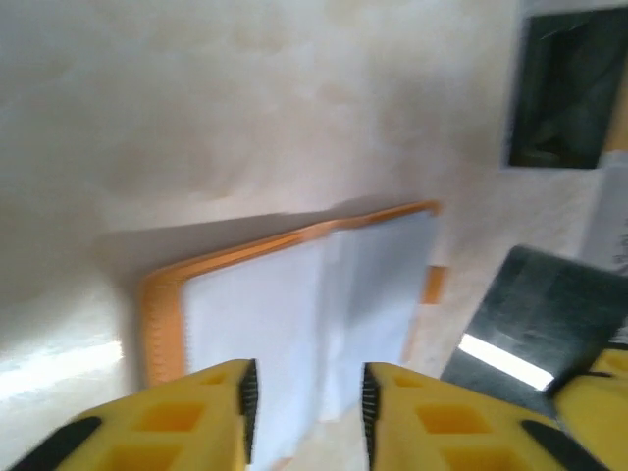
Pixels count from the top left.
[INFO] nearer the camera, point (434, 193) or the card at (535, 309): card at (535, 309)
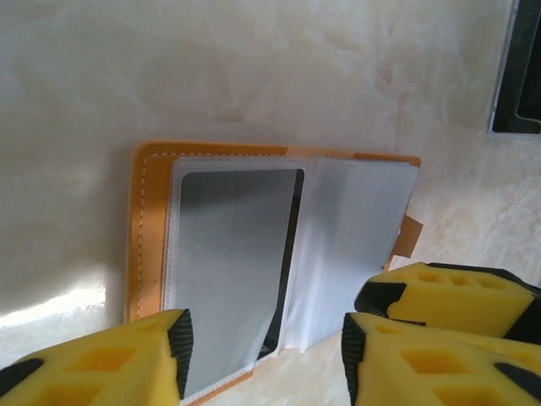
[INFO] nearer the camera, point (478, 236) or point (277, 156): point (277, 156)
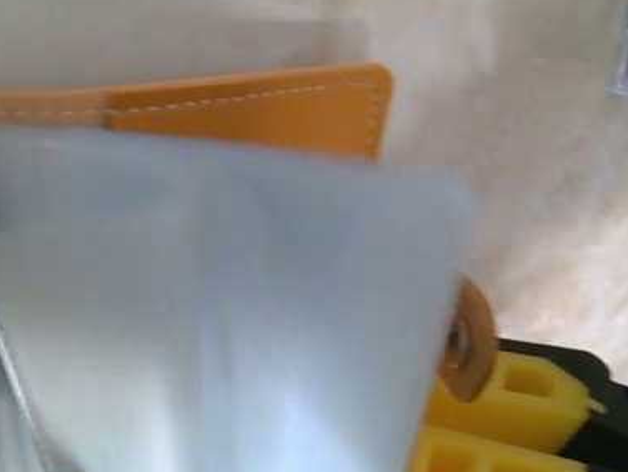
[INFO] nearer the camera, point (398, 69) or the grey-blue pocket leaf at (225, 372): grey-blue pocket leaf at (225, 372)
